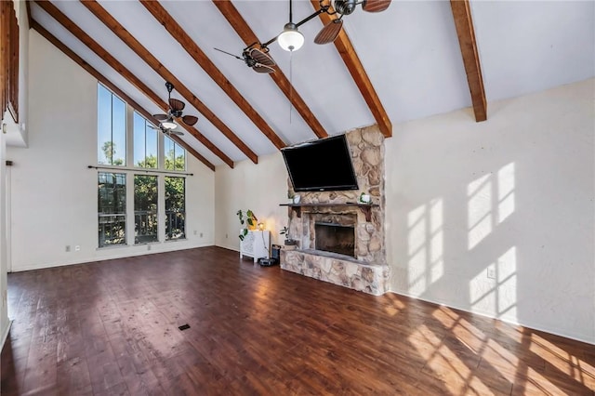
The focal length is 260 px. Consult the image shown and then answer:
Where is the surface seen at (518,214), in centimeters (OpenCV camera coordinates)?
(268, 20, 312)

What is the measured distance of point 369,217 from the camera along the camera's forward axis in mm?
4480

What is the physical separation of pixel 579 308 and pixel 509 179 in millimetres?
1522

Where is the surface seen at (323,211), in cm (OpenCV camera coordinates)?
(55, 28, 534)

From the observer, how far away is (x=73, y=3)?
4.27 meters

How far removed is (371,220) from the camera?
14.7ft

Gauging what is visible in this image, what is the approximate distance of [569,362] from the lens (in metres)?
2.38

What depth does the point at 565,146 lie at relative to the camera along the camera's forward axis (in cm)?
284

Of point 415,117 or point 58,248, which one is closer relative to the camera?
point 415,117

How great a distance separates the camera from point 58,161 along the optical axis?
6.00 metres

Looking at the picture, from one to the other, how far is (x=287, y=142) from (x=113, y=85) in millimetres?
4797

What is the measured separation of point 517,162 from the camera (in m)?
3.13

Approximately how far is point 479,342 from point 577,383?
27.8 inches

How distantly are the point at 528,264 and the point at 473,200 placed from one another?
94 cm

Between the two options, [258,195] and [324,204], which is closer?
[324,204]

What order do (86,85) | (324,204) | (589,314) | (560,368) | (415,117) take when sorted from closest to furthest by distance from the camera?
1. (560,368)
2. (589,314)
3. (415,117)
4. (324,204)
5. (86,85)

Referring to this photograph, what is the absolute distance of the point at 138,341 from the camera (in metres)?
2.74

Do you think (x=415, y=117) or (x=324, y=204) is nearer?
(x=415, y=117)

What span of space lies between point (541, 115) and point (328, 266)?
3.62m

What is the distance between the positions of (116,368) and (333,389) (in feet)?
6.31

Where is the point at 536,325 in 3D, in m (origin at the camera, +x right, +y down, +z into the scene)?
(2.78, 1.48, 2.97)

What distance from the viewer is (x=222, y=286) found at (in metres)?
4.47

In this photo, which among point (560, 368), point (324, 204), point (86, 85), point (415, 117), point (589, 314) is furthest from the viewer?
point (86, 85)
